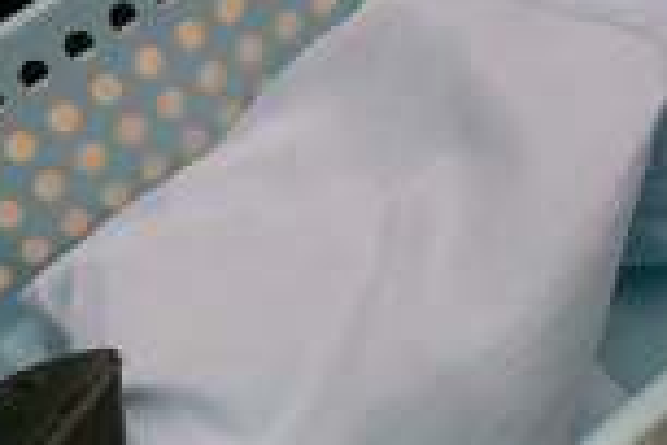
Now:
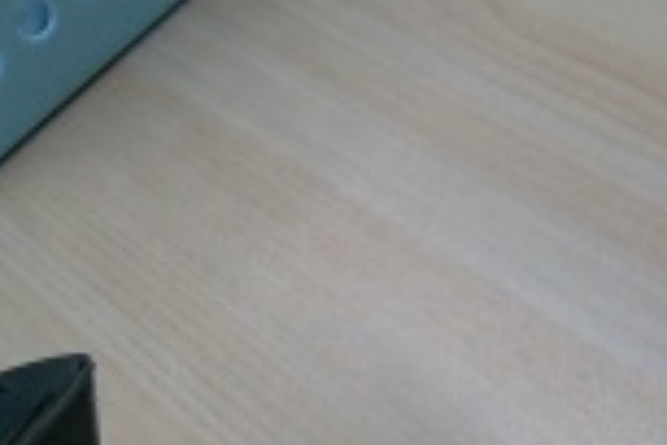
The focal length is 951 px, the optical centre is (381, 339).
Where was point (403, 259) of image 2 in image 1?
out of view
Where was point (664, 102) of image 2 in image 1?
out of view
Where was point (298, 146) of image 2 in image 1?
out of view
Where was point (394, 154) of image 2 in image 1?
out of view
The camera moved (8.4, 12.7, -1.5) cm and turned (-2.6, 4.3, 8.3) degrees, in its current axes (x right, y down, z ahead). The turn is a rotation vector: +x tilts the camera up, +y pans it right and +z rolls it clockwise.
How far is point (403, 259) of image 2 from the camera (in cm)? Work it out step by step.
Same point in image 1: out of view, so can't triangulate
Estimated depth: about 16.9 cm
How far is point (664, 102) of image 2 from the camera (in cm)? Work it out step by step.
Same point in image 1: out of view, so can't triangulate
Estimated depth: about 17.0 cm
